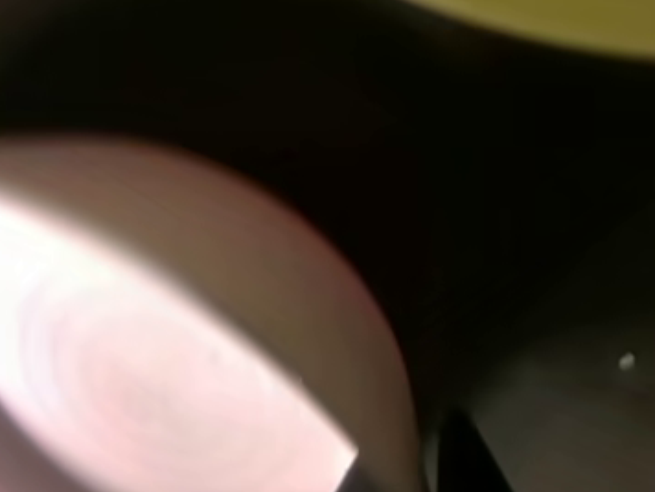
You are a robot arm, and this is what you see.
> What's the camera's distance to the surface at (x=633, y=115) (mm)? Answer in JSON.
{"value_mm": 85}
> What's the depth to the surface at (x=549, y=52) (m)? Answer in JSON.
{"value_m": 0.084}
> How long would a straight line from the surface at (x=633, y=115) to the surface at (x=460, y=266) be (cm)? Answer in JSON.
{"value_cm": 3.7}
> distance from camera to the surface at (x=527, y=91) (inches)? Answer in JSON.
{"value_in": 3.4}
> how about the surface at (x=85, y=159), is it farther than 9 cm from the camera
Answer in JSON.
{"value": true}
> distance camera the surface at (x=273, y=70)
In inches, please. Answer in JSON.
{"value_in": 3.8}
